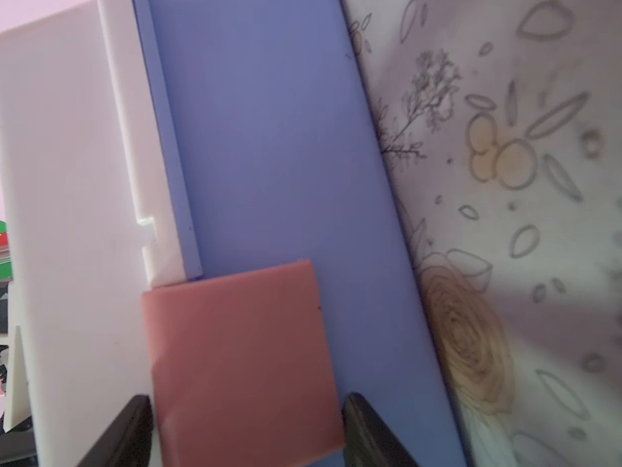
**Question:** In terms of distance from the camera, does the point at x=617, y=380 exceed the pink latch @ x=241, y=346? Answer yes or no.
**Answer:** no

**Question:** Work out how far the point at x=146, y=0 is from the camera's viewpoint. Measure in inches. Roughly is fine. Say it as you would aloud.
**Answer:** four inches

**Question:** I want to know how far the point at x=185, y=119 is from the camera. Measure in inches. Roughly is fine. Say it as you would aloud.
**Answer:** four inches

